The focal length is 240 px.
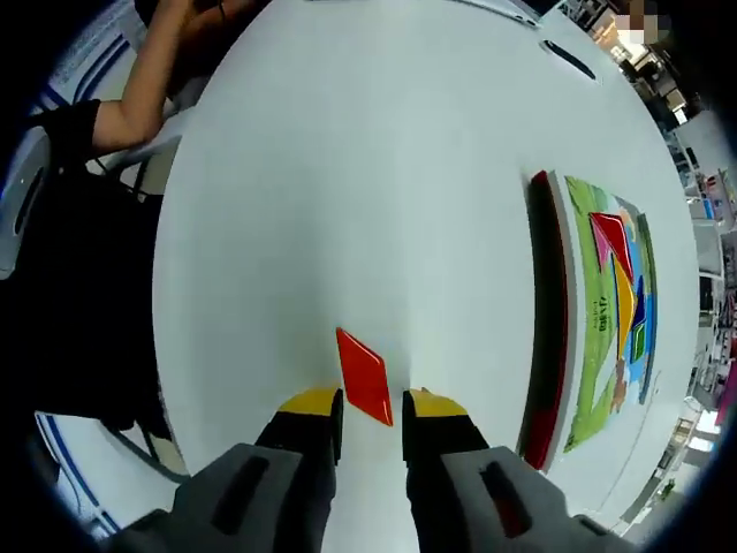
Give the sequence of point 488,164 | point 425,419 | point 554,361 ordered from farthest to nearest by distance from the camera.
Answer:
1. point 488,164
2. point 554,361
3. point 425,419

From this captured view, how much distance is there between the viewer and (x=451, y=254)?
13.1cm

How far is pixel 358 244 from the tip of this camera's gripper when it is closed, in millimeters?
75

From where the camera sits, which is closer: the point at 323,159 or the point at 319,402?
the point at 319,402

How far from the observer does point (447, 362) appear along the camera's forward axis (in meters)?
0.126

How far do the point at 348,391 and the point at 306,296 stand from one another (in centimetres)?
5.6

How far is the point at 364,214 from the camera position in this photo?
131 mm

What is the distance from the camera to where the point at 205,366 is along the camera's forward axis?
120 mm

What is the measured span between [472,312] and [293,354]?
10.3cm

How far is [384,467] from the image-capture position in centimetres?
11.9

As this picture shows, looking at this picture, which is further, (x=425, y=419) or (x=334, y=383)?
(x=334, y=383)

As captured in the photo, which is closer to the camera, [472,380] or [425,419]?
[425,419]

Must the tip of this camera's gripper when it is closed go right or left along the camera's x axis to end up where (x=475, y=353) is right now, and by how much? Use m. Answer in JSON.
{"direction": "right", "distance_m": 0.048}

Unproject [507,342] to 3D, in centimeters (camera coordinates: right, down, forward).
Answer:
(8.3, 4.0, 12.8)

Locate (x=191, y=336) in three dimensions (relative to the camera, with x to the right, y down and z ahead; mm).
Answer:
(-114, 38, 121)

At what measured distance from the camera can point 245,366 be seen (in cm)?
12.1

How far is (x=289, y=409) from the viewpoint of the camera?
3.09 inches

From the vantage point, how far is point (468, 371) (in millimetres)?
126

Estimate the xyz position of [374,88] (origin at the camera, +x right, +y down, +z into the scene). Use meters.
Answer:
(0.002, -0.140, 0.140)

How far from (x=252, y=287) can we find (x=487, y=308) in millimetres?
135

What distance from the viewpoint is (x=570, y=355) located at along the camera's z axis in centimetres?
10.5

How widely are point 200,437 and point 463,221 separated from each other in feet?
0.757

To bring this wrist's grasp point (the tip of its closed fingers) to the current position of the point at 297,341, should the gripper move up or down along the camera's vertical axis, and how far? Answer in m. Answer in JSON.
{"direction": "up", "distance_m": 0.021}

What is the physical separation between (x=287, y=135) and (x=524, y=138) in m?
0.178

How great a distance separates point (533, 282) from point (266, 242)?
166 millimetres

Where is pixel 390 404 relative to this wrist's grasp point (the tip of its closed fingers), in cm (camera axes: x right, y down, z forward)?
(0.0, 1.6, -0.5)

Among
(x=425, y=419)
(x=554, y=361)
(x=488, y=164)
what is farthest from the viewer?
(x=488, y=164)
